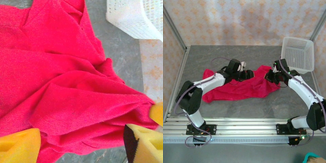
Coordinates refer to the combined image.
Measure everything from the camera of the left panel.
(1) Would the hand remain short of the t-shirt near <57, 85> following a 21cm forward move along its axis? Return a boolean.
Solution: false
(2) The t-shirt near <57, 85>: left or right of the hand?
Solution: Left.
